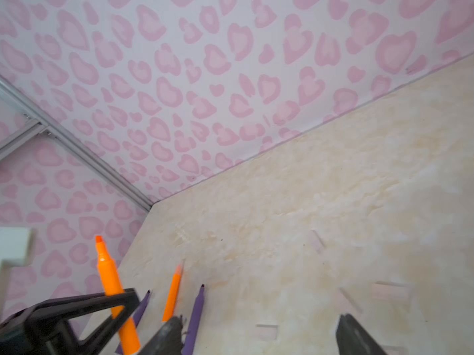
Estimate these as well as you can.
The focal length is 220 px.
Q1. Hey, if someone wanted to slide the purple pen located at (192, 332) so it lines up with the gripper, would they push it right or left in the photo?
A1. right

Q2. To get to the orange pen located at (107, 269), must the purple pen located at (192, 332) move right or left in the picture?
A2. left

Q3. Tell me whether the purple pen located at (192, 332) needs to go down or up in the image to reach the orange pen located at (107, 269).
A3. up

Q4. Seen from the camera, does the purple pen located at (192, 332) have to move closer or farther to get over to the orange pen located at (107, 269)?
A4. closer

